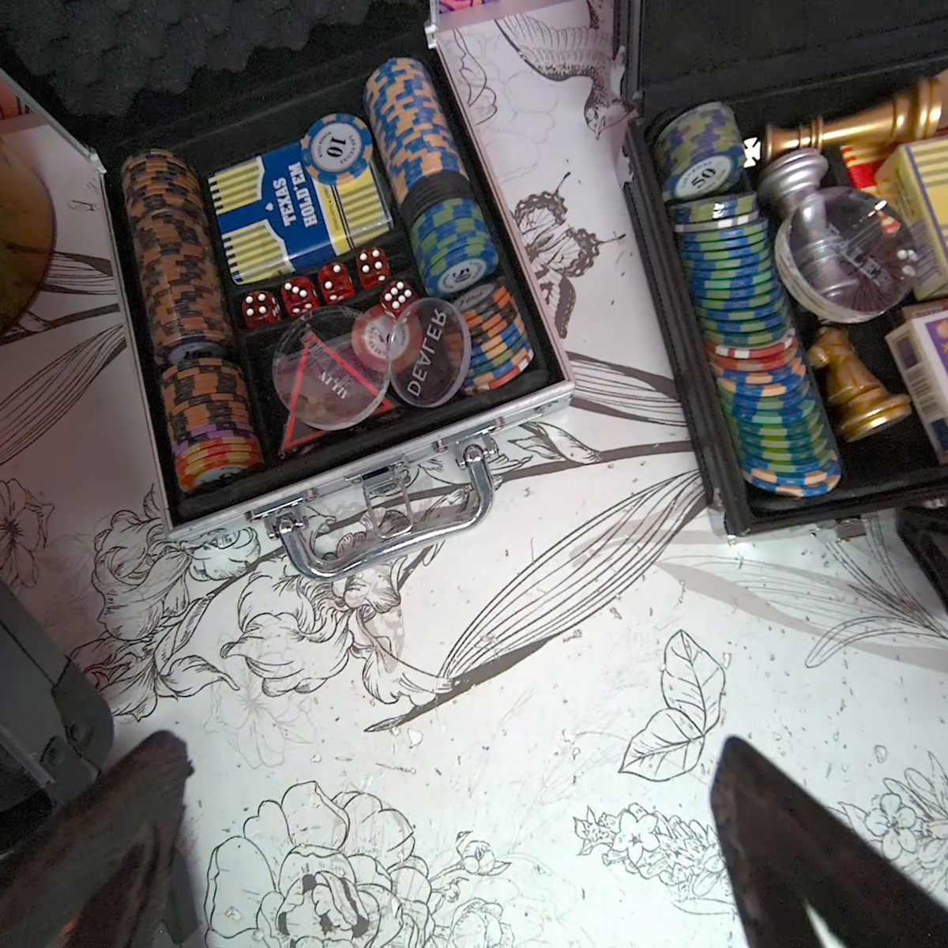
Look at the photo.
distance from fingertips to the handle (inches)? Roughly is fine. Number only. 7
